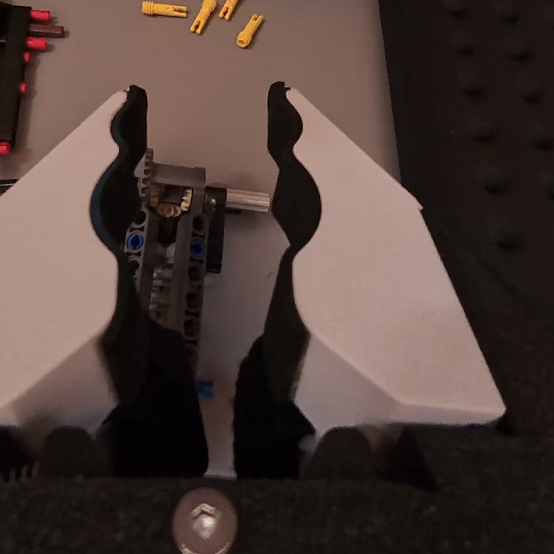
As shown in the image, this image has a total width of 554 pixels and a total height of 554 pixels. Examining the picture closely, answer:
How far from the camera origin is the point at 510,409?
0.239ft

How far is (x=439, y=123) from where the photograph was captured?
207 millimetres

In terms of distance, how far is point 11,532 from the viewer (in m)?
0.053

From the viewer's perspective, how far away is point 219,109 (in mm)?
213

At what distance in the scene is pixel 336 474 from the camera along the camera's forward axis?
6.4 cm

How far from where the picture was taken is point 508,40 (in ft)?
0.733

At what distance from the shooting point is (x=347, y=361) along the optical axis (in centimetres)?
7.4

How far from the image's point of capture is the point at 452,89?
0.691 ft
